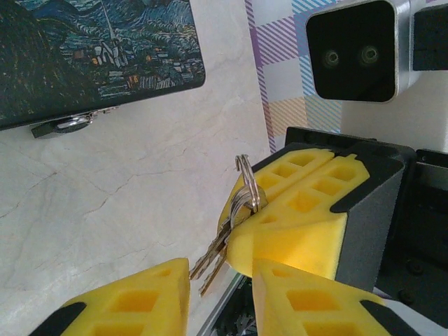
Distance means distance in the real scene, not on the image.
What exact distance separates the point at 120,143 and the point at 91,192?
59 millimetres

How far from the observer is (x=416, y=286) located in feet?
0.383

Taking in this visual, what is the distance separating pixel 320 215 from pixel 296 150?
50 millimetres

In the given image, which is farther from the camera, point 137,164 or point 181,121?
point 181,121

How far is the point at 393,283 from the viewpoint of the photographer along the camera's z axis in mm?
124

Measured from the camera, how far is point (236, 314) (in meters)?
0.464

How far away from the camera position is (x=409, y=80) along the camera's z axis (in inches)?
4.52

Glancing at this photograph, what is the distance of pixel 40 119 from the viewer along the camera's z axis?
0.457ft

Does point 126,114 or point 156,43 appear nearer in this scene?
point 156,43

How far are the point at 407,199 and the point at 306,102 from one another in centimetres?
56.6

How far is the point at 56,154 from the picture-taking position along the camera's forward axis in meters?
0.228

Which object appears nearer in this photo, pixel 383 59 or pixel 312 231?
pixel 312 231

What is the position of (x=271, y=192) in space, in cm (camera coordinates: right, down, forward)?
(2.0, 0.9, 10.5)

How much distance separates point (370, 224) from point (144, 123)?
0.878 ft

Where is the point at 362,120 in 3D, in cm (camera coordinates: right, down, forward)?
(7.4, -2.5, 14.1)

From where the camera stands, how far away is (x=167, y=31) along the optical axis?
0.222 metres

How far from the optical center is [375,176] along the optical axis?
0.328ft
